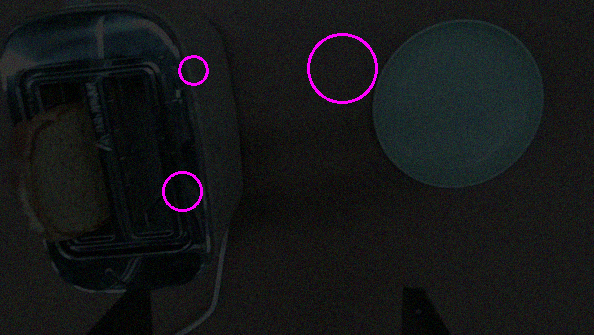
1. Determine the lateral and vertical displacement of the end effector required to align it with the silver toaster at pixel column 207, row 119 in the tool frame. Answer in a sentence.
Jog 76 mm to the left and 57 mm up.
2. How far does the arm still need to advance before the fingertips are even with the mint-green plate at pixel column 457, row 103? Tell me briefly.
Something like 357 mm.
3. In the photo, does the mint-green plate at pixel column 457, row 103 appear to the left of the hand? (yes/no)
no
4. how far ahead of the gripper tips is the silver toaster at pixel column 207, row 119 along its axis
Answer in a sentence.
The silver toaster at pixel column 207, row 119 is 218 mm ahead.
